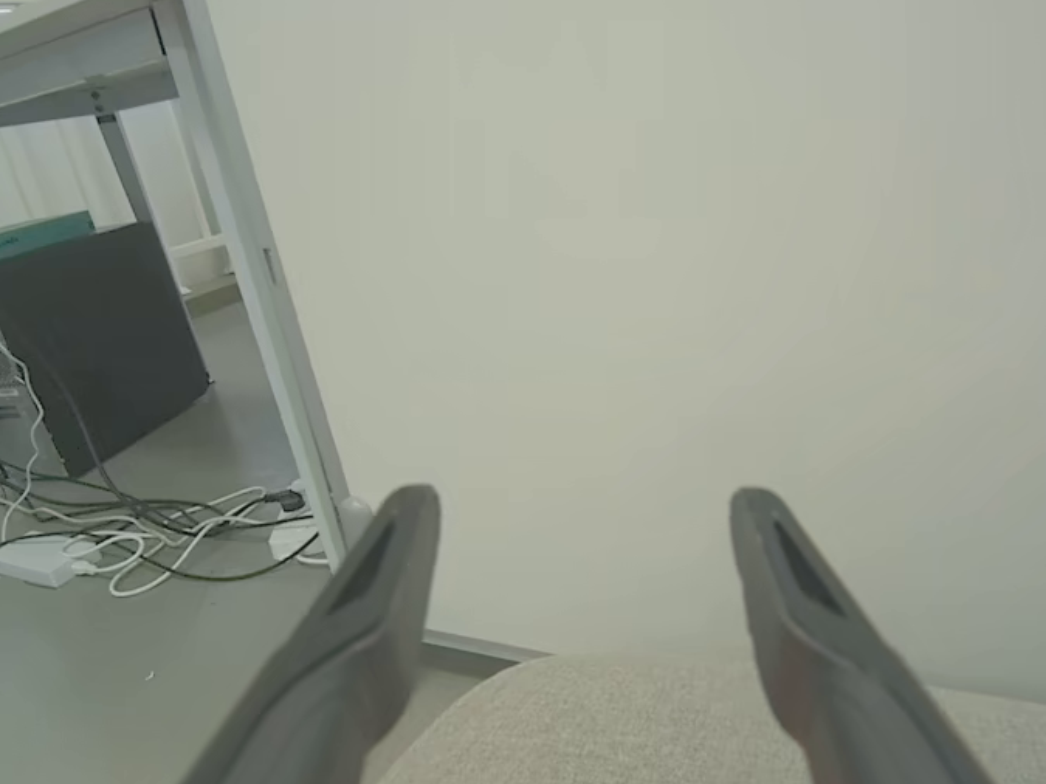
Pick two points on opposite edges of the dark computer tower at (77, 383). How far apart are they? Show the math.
True size: about 43.8 cm
Opposite edges: (34, 251), (102, 460)
Apparent size = sqrt((102 - 34)^2 + (460 - 251)^2) = 220 px
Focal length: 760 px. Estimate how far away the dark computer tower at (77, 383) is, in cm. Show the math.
Depth = focal length * true size / apparent size = 760 * 43.8 / 220 = 151.3 cm
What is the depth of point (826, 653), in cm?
7.5
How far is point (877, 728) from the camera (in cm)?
6.7
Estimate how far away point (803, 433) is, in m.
0.55
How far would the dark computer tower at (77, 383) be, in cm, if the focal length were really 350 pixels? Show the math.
Depth = focal length * true size / apparent size = 350 * 43.8 / 220 = 69.7 cm
